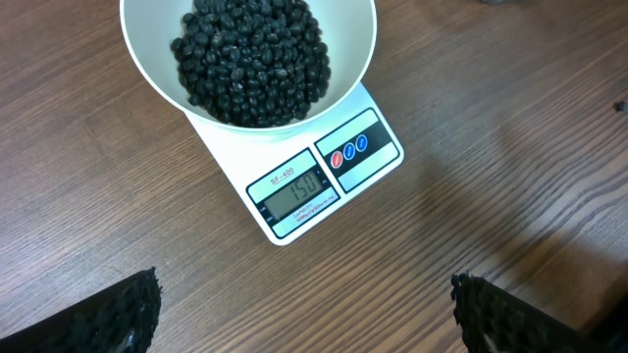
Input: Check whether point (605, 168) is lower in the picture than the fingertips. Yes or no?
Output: No.
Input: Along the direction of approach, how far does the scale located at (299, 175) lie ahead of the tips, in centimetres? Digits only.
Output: 18.5
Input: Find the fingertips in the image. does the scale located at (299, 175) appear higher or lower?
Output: Higher.
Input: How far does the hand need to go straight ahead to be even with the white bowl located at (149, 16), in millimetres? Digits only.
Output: 179
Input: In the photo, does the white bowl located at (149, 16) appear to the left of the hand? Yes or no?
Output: Yes.
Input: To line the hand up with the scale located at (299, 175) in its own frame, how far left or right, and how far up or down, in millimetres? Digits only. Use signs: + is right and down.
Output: (-14, 51)
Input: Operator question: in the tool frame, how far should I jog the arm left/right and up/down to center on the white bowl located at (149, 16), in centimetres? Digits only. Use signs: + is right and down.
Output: (-11.7, -7.6)
